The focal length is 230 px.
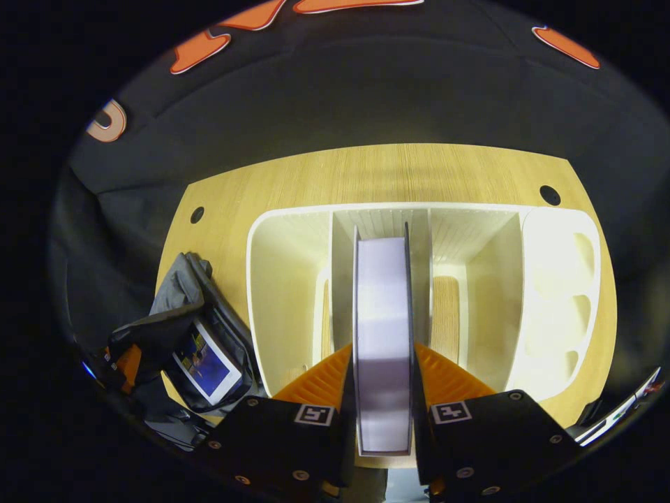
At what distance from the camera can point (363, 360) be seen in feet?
0.39

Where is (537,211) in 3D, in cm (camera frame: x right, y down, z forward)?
(17.6, -4.4, 13.4)

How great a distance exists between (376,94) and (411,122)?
0.10 m

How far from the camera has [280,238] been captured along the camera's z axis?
0.23 meters

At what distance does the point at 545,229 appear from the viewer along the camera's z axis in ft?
0.43

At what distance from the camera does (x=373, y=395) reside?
0.10 meters

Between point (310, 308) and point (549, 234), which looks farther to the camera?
point (310, 308)

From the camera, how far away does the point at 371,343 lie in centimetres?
12.1

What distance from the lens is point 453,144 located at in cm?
38.2

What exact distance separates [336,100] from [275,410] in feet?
1.41

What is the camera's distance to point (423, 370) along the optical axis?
3.88 inches

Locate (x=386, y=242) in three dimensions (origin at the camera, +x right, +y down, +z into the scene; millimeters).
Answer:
(35, -7, 148)

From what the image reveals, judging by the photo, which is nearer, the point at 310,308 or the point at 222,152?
the point at 310,308

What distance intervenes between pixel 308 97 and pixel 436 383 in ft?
1.43

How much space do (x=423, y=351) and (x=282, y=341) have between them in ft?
0.62

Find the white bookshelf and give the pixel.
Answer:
[555, 279]

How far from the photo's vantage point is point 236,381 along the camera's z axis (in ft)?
1.03

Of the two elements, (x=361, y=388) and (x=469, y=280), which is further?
(x=469, y=280)
